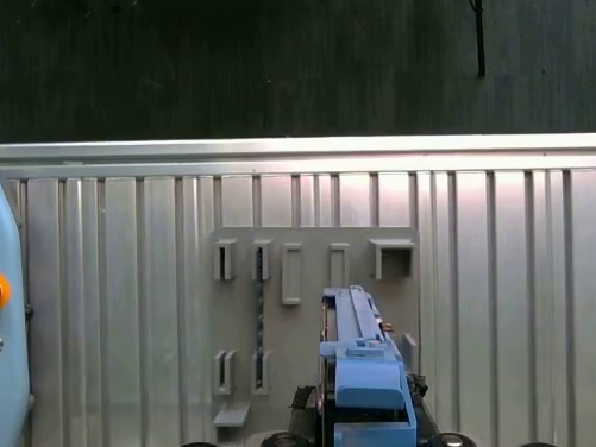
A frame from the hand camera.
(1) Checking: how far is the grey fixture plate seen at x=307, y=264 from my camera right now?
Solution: 46.7 cm
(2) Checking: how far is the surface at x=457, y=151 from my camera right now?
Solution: 46.9 cm
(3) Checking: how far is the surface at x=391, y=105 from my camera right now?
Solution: 127.2 cm
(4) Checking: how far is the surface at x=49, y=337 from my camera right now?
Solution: 49.3 cm
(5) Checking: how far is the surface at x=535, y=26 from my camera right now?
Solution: 124.6 cm
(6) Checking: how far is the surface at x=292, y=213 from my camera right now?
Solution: 47.9 cm
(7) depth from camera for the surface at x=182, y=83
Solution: 130.5 cm
